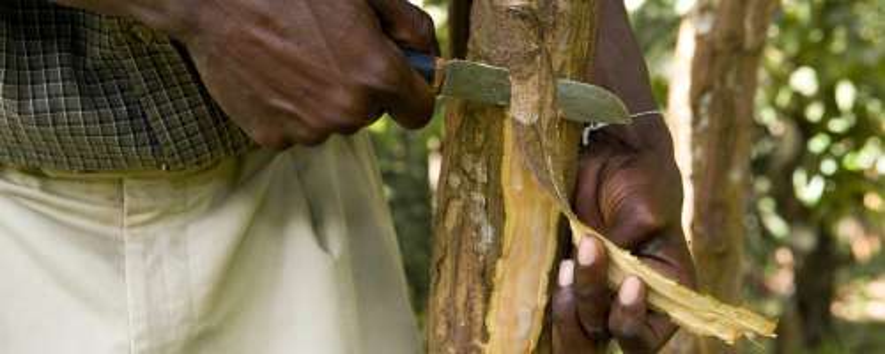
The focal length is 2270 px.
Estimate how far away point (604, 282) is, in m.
1.832
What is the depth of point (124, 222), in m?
1.961
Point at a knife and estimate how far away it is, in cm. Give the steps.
Position in the image: (500, 89)
Edges: (409, 64), (629, 114)
Size in the image = sqrt((629 - 409)^2 + (114 - 64)^2) = 226 px
Real size: about 18.0 cm
Distance = focal length * real size / size in the image = 2270 * 18.0 / 226 = 180.8 cm
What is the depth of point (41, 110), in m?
1.886
